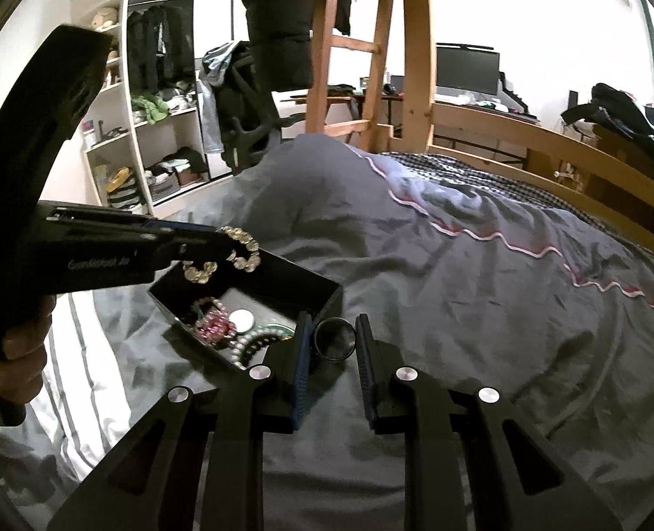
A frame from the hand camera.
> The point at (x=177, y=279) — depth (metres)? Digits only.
0.270
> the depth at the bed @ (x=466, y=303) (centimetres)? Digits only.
26.5
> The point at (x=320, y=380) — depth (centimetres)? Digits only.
23.2
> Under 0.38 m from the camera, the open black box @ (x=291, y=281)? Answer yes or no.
Yes.
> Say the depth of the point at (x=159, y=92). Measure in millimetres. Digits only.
1436
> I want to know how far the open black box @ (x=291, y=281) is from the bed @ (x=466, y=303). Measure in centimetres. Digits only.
19.0
